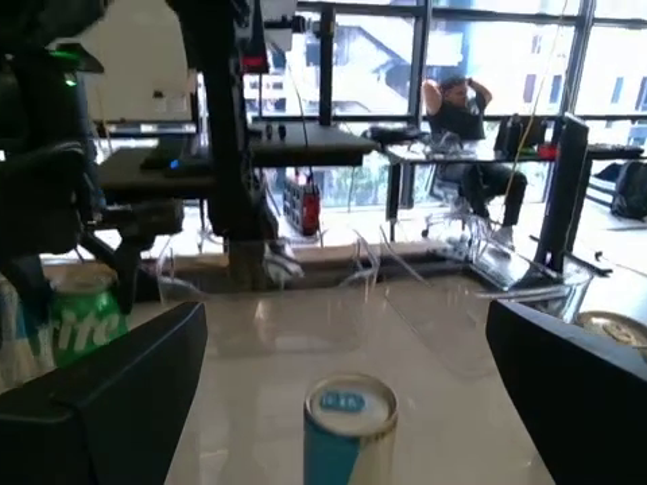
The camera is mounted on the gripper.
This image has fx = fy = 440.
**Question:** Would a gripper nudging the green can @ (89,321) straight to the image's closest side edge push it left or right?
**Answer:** left

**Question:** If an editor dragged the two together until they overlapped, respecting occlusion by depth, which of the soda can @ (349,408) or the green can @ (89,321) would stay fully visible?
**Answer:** the soda can

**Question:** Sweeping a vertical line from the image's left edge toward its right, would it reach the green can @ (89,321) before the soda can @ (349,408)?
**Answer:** yes

